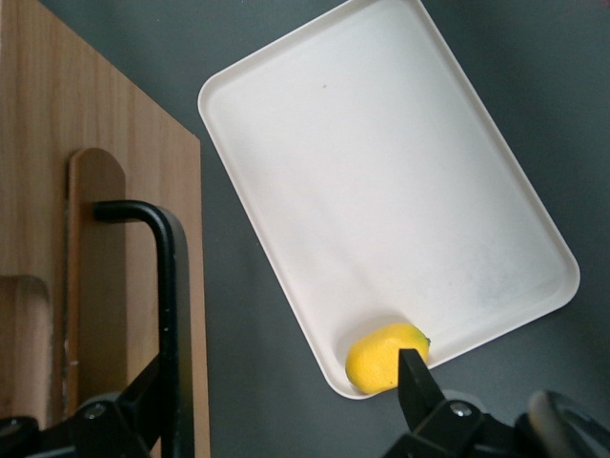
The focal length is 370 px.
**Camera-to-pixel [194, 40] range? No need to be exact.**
Depth: 43 cm.

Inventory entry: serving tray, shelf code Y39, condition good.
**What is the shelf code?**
Y39

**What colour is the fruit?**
Yellow

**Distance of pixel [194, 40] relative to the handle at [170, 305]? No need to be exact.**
Around 40 cm.

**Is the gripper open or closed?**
Open

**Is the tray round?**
No, the tray is rectangular with rounded corners.

